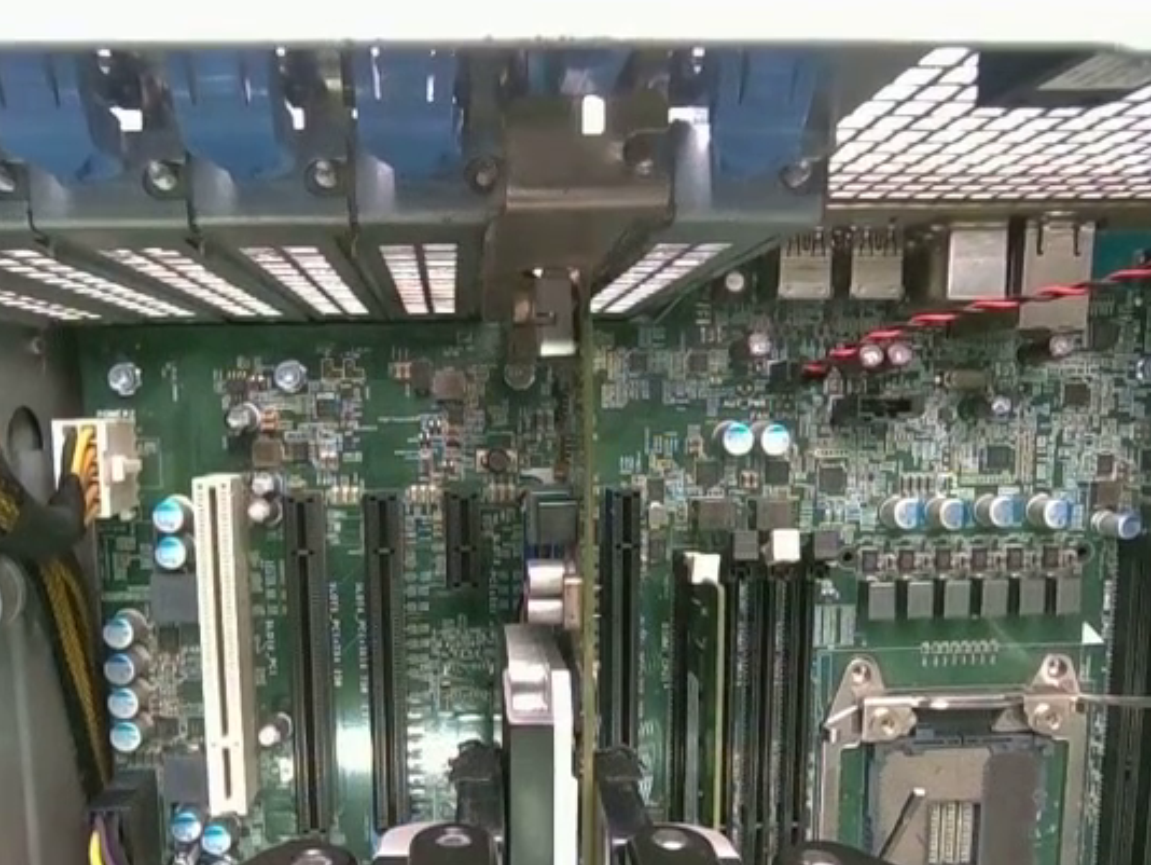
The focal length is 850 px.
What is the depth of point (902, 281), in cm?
20.5
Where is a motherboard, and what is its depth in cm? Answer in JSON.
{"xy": [865, 533], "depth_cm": 22.8}
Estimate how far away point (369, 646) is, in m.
0.224
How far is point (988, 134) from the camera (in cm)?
13.9
